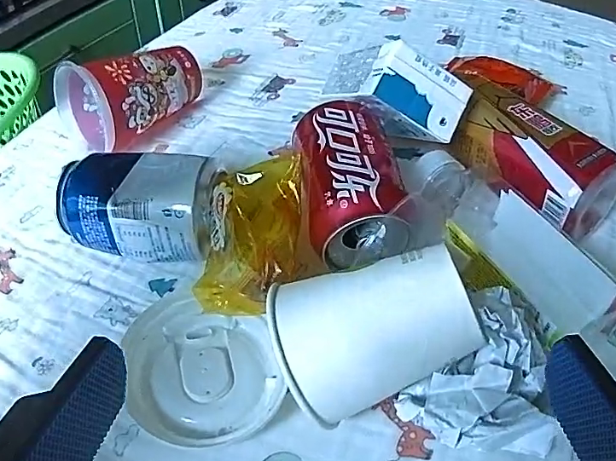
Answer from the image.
In a horizontally flipped copy of this image, which side of the red paper cup at (112, 101) would the yellow plastic wrapper at (254, 232) be on, left or right?
left
If the red paper cup at (112, 101) is pushed straight away from the yellow plastic wrapper at (254, 232), which way does the red paper cup at (112, 101) slide in the image, left or right?
left
